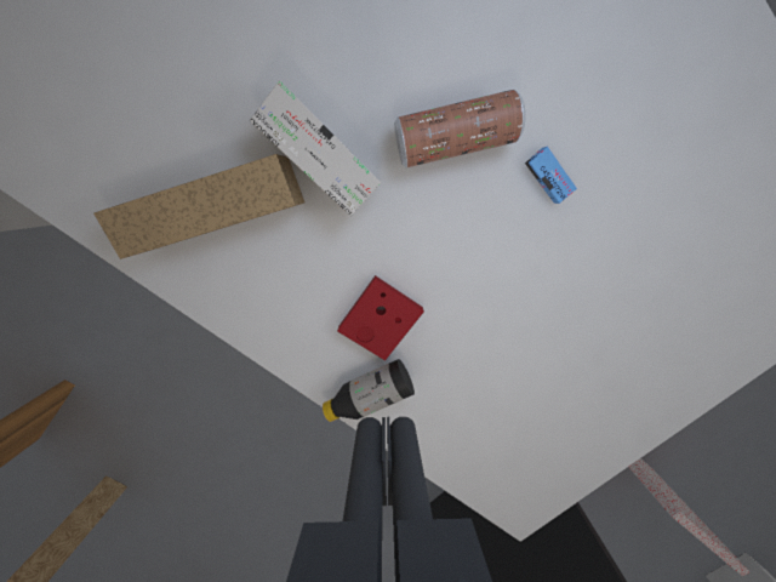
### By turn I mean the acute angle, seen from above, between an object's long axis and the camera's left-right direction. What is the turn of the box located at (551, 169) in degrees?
47

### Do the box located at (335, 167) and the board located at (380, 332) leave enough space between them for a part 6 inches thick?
no

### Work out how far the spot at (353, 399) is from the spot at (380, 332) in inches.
4

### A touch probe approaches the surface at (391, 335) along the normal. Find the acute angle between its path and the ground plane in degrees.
90

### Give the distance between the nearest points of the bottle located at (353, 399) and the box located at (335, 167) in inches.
8

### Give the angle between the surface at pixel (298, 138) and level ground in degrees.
0

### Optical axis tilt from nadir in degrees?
19

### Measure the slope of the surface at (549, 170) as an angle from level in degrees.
0

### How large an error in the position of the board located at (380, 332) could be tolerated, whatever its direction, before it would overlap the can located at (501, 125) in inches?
6

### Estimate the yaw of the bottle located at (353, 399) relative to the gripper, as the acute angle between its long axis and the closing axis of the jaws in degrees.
27

